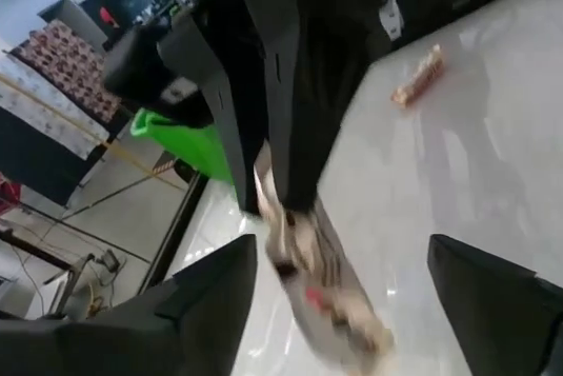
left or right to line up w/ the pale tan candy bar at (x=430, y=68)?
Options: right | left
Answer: right
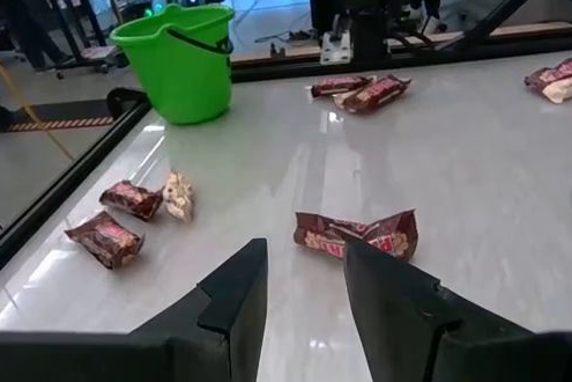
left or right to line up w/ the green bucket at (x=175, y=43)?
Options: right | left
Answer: left
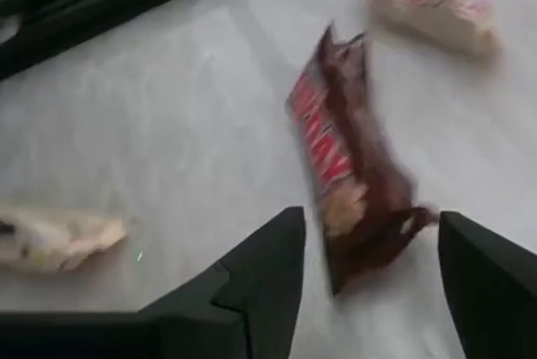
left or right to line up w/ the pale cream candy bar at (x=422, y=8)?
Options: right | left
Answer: right
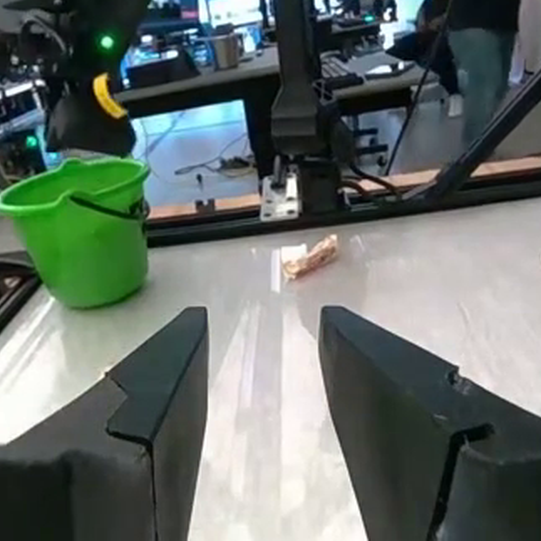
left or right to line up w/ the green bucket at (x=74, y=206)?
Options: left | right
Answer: left
